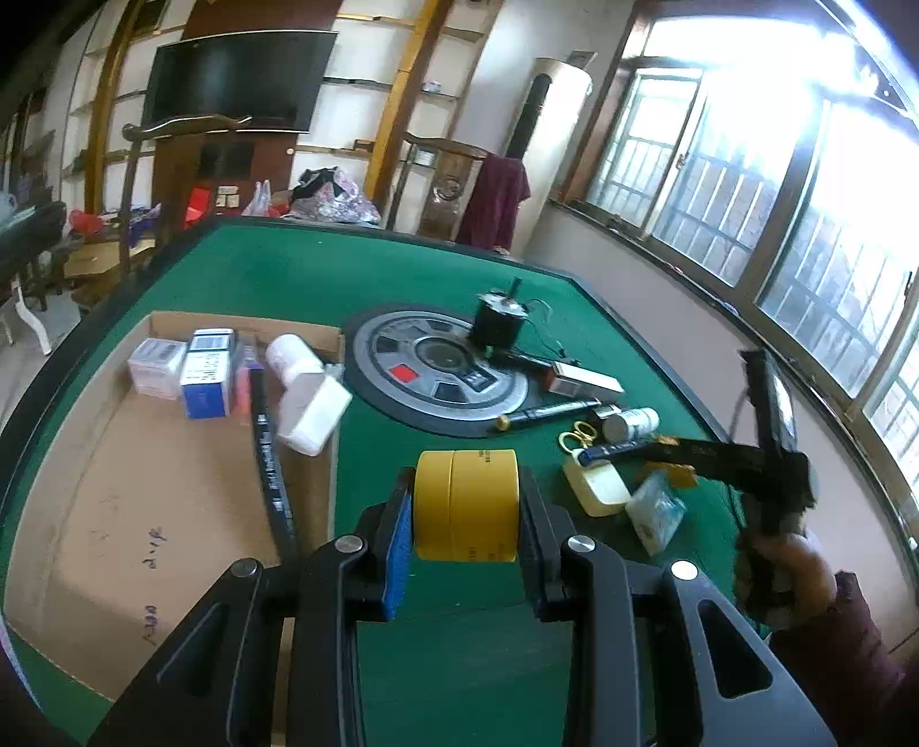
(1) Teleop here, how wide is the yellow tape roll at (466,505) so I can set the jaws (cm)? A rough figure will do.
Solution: ~3 centimetres
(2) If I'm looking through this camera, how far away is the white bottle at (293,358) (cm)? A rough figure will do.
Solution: ~25 centimetres
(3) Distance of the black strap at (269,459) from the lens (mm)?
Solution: ~178 millimetres
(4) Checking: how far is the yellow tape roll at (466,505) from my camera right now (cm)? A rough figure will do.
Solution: ~10 centimetres
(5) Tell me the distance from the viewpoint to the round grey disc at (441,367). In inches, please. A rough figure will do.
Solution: ~14 inches
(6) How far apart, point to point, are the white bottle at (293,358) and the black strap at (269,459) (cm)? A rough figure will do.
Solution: ~10 centimetres
